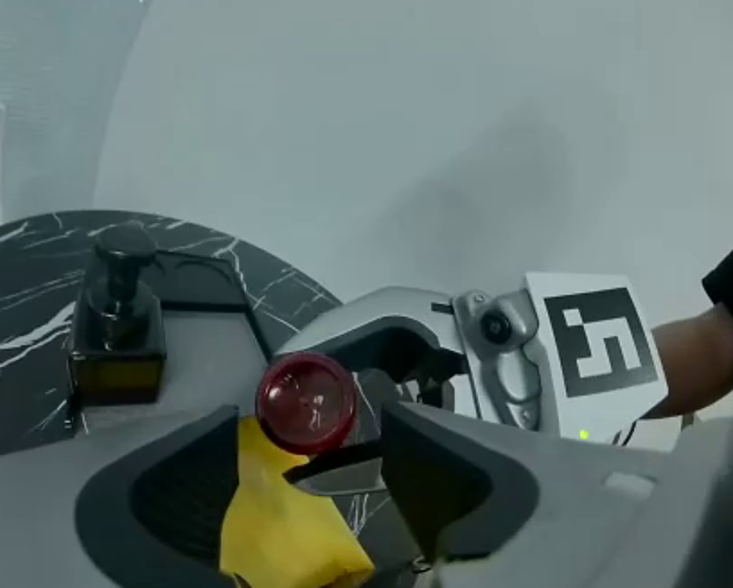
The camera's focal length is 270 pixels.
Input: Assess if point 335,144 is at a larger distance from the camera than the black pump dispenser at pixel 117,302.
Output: Yes
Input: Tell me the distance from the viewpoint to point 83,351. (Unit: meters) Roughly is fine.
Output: Around 0.11 meters
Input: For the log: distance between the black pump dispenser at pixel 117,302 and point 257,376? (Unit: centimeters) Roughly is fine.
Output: Around 17 centimeters
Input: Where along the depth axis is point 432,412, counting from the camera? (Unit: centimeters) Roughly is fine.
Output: Around 9 centimeters
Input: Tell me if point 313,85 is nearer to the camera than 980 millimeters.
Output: Yes
